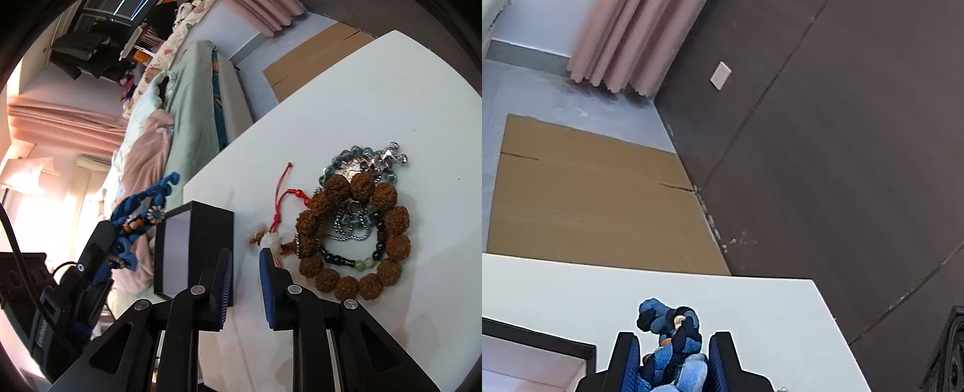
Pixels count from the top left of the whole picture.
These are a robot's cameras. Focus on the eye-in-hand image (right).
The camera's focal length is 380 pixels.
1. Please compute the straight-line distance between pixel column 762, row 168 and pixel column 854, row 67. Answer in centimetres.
Just about 40 centimetres.
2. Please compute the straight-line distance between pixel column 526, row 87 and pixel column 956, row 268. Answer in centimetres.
Just about 153 centimetres.
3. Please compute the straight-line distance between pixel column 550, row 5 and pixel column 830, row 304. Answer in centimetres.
Just about 151 centimetres.
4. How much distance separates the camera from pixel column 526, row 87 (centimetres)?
Depth: 134 centimetres.
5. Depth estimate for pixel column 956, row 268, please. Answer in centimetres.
Its depth is about 62 centimetres.
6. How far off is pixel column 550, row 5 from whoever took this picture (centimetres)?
Maybe 135 centimetres.
